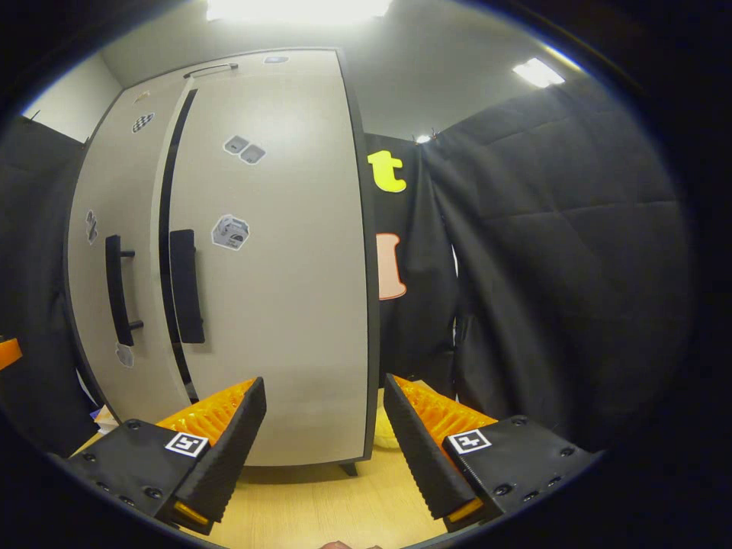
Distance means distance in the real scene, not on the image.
[request] What's the spatial distance between the spot at pixel (459, 334) and the spot at pixel (363, 295)? Reply in plain English.
[reply] Somewhere around 89 centimeters.
[request] How far does the spot at pixel (459, 334) lie from the point of view of this shot? Reply in plain English.
[reply] I'd say 103 centimeters.
[request] Can you tell me whether the spot at pixel (395, 331) or the spot at pixel (501, 197) is closer to the camera? Reply in plain English.
[reply] Closer: the spot at pixel (501, 197)
[request] Need depth of the spot at pixel (245, 361) from the camera. Reply in plain English.
[reply] 24 centimeters from the camera.
[request] Can you tell how far the spot at pixel (209, 218) is from the camera? Reply in plain English.
[reply] Roughly 22 centimeters.
[request] What's farther from the viewpoint: the spot at pixel (363, 295) or the spot at pixel (478, 350)? Reply in plain English.
[reply] The spot at pixel (478, 350) sits farther back.
[request] Tell me how far it is between the spot at pixel (395, 331) and the spot at pixel (209, 218). Reply in plain English.
[reply] ~93 centimeters
